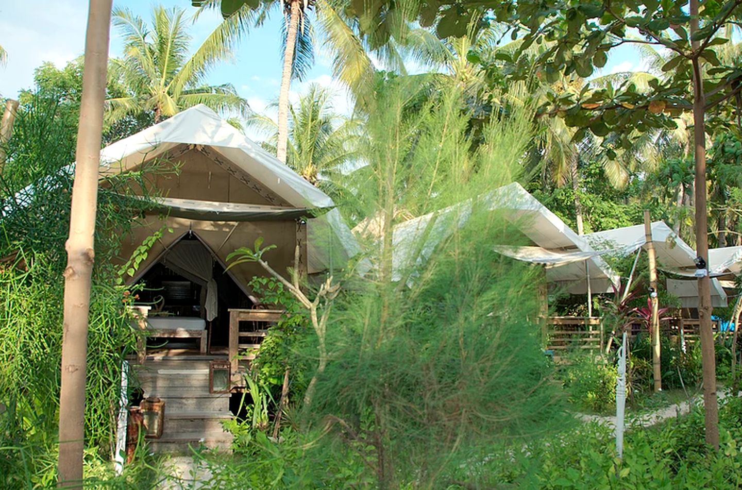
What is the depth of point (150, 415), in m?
5.285
